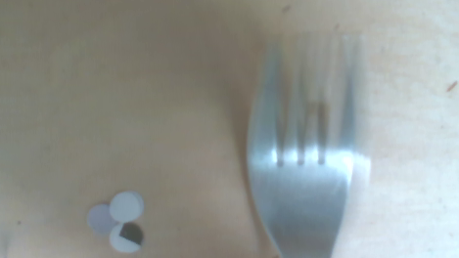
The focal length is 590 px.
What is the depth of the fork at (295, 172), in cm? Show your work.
True size ≈ 2.7 cm
Edge pixels: (248, 167), (351, 178)
Size in the image = √((351 − 248)² + (178 − 167)²) = 104 px
Depth = focal length × true size ÷ size in the image = 590 × 2.7 ÷ 104 = 15.3 cm
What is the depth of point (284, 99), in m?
0.159
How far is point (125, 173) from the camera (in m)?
0.164
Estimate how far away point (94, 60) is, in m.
0.162
